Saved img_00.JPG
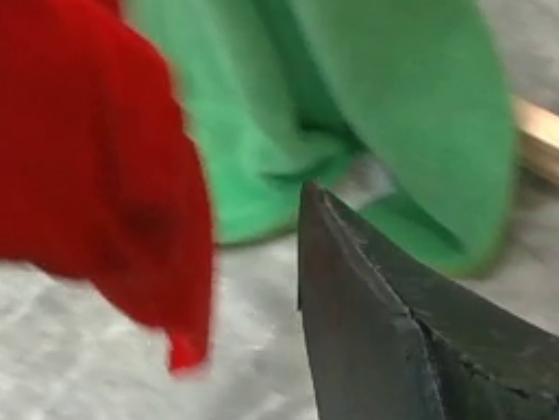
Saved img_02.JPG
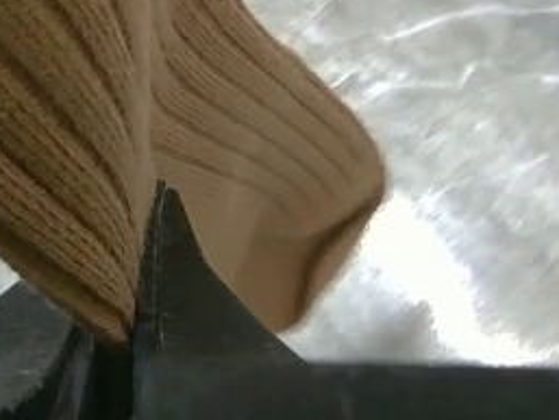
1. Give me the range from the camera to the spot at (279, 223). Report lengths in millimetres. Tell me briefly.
184 mm from the camera.
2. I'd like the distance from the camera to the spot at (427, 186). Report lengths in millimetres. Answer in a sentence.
It's roughly 317 mm from the lens.
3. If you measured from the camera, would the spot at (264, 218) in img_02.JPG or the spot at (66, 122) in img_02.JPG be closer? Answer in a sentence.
The spot at (66, 122) in img_02.JPG is nearer the lens.
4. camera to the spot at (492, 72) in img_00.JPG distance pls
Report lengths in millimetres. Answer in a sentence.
It's 343 mm away.
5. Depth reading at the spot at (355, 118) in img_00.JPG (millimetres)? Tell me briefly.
About 351 mm from the camera.
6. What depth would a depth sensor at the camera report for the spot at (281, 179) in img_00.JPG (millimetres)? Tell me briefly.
Looks like 395 mm.
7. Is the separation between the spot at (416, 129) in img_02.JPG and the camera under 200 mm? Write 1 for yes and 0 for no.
0
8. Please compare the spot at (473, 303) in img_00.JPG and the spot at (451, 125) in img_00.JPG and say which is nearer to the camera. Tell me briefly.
Looks like the spot at (473, 303) in img_00.JPG.
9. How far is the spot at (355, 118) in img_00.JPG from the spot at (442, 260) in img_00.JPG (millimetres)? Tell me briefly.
Just about 70 mm.
